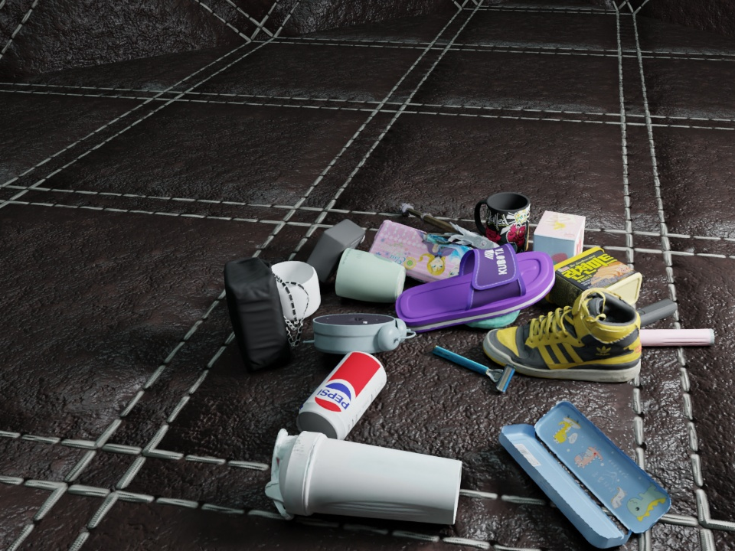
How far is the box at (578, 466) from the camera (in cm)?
86.4
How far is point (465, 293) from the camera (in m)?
1.084
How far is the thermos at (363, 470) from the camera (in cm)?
81.8
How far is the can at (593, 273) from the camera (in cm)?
118.5
